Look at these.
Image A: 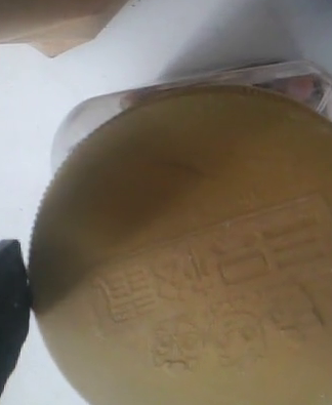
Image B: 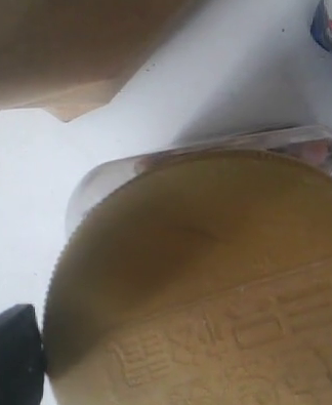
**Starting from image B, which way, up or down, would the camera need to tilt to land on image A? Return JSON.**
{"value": "down"}

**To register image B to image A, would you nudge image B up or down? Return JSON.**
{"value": "up"}

